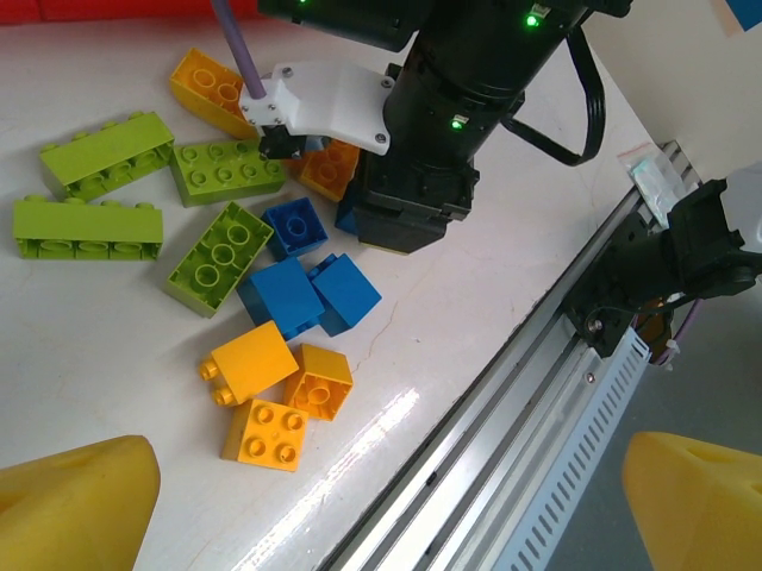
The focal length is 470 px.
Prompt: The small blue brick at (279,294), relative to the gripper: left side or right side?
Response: left

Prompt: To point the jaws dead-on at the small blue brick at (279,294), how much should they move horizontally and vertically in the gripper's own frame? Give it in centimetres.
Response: left: 6.1 cm and down: 4.9 cm

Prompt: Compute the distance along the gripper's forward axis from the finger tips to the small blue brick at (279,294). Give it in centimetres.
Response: 16.9 cm

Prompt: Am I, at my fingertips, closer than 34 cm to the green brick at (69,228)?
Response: yes

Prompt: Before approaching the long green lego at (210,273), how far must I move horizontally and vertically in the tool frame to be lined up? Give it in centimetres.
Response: left: 10.0 cm and down: 3.7 cm

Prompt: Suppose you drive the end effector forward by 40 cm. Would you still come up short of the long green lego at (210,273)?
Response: no

